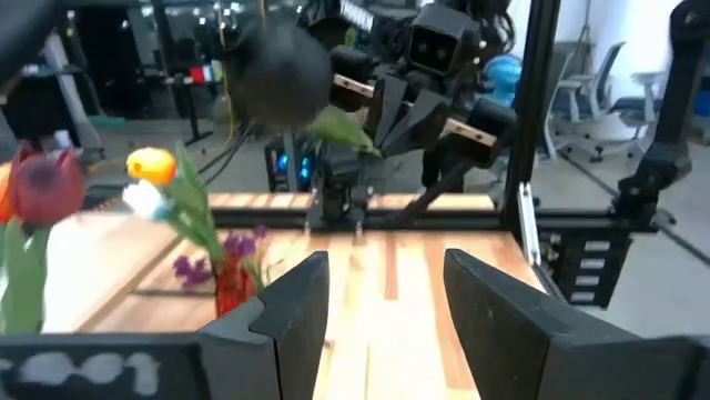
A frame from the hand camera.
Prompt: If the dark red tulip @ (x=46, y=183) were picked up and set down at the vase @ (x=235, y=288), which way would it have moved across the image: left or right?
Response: right

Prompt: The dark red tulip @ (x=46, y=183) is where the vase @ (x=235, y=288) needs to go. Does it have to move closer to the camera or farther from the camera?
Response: closer

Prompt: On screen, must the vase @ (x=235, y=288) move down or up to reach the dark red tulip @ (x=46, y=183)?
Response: up

